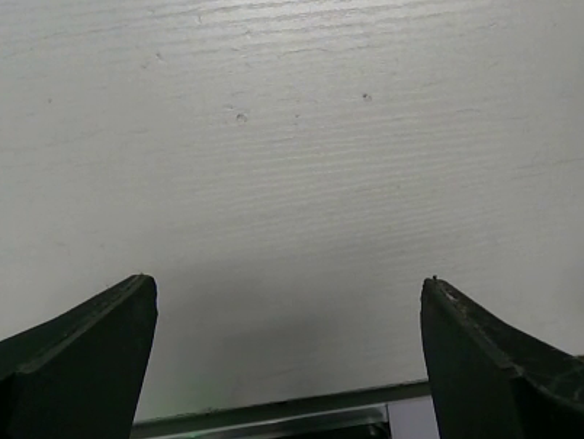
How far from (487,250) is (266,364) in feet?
0.374

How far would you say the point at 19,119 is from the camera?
0.246 m

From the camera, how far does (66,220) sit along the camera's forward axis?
254 mm

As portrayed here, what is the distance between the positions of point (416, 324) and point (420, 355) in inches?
0.61

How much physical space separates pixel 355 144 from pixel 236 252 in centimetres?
7.1

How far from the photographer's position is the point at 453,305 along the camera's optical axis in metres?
0.118

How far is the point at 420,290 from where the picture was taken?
259 mm

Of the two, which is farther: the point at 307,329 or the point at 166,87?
the point at 307,329

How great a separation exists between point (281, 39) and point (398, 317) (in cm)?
13.3

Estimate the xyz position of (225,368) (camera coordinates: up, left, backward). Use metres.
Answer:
(-0.070, 0.031, -0.267)

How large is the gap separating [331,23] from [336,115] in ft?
0.123

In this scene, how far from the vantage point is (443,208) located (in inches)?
9.88

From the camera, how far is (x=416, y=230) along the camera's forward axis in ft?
0.831

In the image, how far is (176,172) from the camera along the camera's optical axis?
0.818ft

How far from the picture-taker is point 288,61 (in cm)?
24.0

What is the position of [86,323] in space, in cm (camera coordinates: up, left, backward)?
(-2.0, 3.9, -10.8)

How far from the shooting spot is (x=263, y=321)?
0.862ft

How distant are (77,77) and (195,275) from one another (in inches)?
3.87

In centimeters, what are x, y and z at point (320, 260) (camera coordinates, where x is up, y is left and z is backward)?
(-1.9, -1.3, -25.6)

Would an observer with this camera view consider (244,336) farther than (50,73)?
Yes
